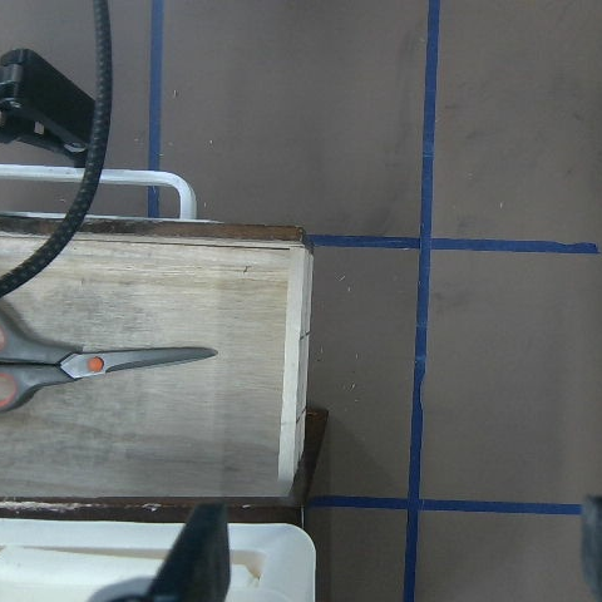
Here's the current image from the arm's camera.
### Along the approach direction, how far must the gripper still advance to reach the scissors?
Around 23.3 centimetres

### Sideways adjustment for the scissors?
Left by 25.2 centimetres

